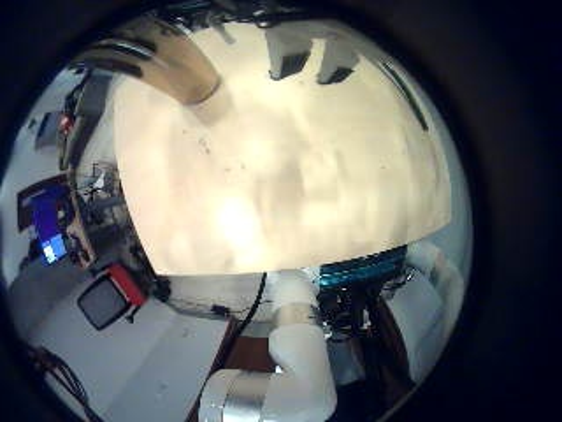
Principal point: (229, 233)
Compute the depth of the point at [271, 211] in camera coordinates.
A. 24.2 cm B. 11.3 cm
A.

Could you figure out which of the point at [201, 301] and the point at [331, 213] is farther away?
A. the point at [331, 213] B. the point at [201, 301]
B.

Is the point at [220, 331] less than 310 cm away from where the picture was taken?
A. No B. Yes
B.

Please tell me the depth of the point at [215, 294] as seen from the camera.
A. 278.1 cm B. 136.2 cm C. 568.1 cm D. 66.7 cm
B.

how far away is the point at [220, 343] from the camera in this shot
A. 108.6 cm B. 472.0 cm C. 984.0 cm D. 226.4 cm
A.

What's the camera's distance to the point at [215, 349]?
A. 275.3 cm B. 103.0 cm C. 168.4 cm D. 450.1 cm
B.

